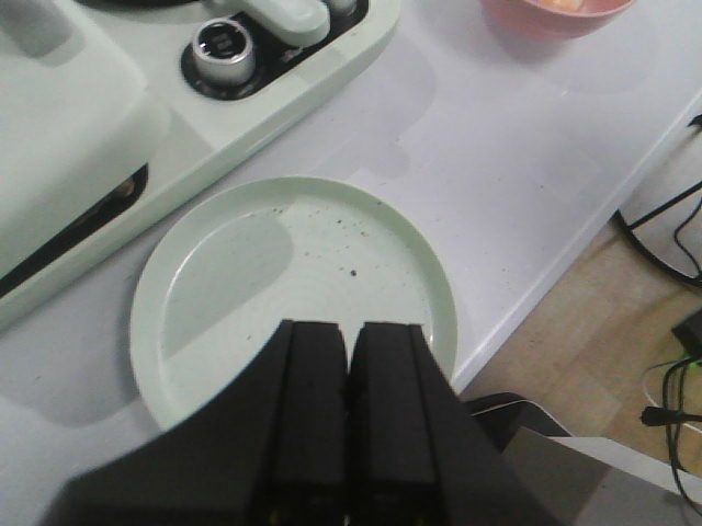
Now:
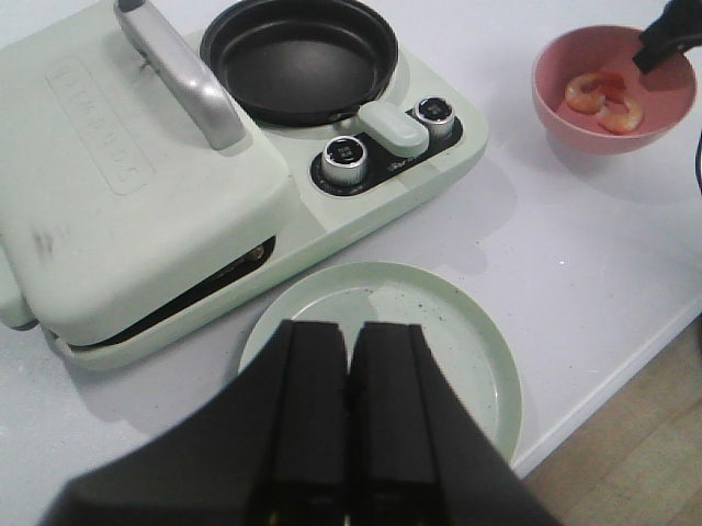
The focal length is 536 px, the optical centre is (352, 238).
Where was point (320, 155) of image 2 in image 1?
[190, 46]
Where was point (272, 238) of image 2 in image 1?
[143, 168]
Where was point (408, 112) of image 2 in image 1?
out of view
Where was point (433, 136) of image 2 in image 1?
[334, 11]
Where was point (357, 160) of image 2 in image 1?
[239, 52]
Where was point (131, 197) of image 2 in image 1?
out of view
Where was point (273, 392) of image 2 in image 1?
on the gripper
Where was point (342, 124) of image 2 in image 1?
[214, 1]
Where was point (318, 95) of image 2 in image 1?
out of view
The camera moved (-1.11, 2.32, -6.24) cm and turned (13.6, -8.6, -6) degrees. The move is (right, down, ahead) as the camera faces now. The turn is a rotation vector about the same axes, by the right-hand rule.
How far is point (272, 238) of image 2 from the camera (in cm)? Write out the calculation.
Match in image 1: (143, 168)
Lens distortion: small
Without the rotation = (143, 168) rotated by (-13.6, 8.6, 6) degrees = (234, 280)
Parallax in y = 280 - 238 = 42 px
Pixels from centre = 280 - 238 = 42 px
Depth = (focal length × move down - pixels from centre × move ahead) / parallax = (536 × 2.32 - 42 × (-6.24)) / 42 = (1243.52 - (-262.08)) / 42 = 1505.6 / 42 = 35.8 cm
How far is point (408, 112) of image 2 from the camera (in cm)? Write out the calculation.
Match in image 1: out of view, so can't triangulate
Depth by eye ≈ 43.3 cm
